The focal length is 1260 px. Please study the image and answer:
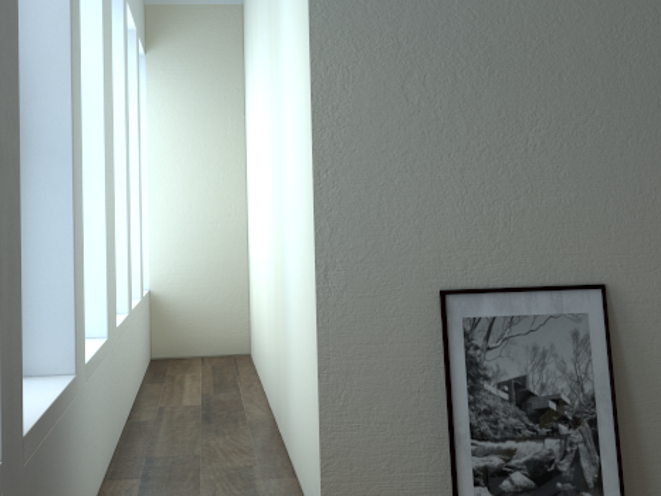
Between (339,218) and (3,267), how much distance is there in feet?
6.39

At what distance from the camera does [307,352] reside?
5626 mm

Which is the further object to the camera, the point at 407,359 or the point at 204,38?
the point at 204,38

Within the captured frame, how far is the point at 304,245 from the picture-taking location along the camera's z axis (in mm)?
5628

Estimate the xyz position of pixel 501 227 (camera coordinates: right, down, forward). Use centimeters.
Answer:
(71, -9, 519)

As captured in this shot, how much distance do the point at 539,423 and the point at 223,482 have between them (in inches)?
76.2

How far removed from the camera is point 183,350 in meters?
12.5

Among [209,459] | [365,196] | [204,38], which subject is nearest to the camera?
[365,196]

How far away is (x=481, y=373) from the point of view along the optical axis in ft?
16.8

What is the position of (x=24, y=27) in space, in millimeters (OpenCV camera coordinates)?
(-1278, -924, 5265)

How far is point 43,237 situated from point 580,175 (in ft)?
7.39

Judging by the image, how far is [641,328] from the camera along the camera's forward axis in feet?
17.3

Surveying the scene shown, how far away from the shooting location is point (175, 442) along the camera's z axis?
25.0ft

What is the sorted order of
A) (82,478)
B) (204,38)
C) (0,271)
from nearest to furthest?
(0,271), (82,478), (204,38)

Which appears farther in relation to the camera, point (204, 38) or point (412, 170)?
point (204, 38)

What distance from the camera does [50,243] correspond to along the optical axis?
5.29 m

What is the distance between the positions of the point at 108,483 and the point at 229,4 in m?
7.02

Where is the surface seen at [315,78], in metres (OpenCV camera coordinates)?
(-0.06, -0.69, 5.10)

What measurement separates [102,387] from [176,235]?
5.90 meters

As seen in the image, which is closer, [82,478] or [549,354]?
[549,354]

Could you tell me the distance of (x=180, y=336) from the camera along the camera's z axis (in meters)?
12.5

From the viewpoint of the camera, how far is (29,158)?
5274mm

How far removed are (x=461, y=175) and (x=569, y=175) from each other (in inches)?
18.1
